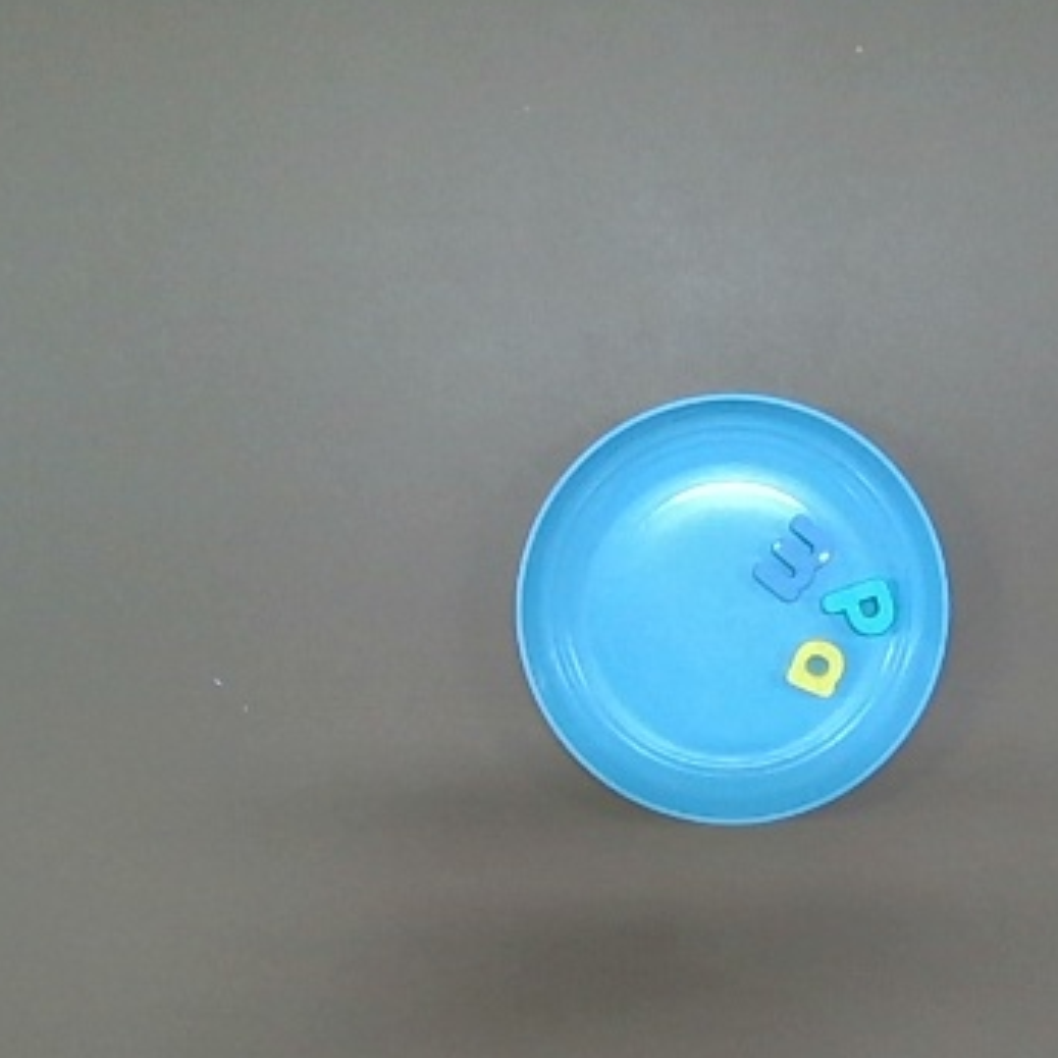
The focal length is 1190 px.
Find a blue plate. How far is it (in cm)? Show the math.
Location: (732, 570)
Edge pixels: (580, 761), (885, 456)
Apparent span = √((885 − 580)² + (761 − 456)²) = 431 px
Real span ≈ 19.7 cm
Distance from the camera = focal length × real span / apparent span = 1190 × 19.7 / 431 = 54.4 cm
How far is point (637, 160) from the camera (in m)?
0.531
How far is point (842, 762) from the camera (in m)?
0.557
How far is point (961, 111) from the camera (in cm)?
52.8
